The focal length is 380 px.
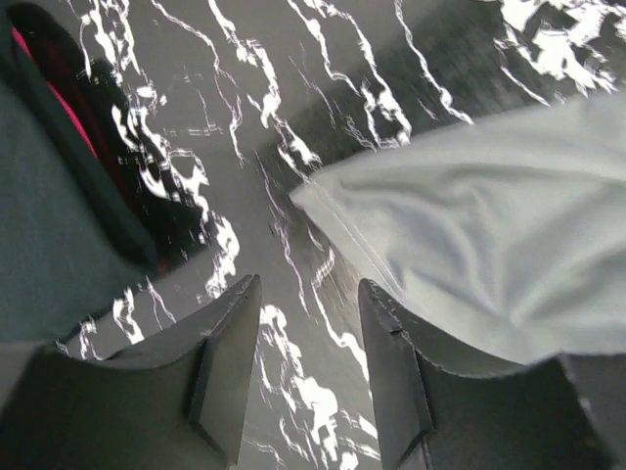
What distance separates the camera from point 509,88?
0.752 ft

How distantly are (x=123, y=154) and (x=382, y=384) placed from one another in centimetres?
28.7

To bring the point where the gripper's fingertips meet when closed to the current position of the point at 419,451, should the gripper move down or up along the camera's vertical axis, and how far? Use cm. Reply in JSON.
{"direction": "down", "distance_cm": 2.2}

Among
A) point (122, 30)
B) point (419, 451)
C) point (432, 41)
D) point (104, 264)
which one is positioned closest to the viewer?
point (419, 451)

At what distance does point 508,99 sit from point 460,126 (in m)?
0.031

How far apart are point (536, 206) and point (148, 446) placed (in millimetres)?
252

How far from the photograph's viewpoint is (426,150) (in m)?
0.249

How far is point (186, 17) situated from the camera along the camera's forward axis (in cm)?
26.9

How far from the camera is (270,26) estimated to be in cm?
25.6

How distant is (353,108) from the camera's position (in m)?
0.254

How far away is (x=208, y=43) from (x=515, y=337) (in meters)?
0.298

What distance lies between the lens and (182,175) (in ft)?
0.975

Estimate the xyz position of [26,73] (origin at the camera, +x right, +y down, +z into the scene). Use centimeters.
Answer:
(-20.6, -11.8, 27.0)

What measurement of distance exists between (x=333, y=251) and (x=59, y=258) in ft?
0.637

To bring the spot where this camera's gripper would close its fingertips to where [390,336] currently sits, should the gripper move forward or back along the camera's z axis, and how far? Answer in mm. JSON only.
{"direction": "back", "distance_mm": 56}

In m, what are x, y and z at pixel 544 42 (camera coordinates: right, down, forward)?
(0.134, -0.114, 0.219)

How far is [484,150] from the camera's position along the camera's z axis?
0.240m

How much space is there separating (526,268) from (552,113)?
0.098 meters

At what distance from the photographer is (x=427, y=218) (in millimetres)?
258

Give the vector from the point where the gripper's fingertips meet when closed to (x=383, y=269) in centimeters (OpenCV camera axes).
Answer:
(5.2, 0.3, 12.5)

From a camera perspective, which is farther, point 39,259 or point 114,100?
point 114,100

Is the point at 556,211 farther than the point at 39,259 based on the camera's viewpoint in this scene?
No

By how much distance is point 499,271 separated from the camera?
0.254m

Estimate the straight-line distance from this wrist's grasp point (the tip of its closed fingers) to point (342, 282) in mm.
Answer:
137

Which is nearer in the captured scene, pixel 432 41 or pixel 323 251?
pixel 432 41

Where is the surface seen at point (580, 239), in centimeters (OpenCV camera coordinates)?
(16.7, 0.0, 23.7)

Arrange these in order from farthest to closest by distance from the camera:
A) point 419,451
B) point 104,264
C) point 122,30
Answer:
point 122,30, point 104,264, point 419,451
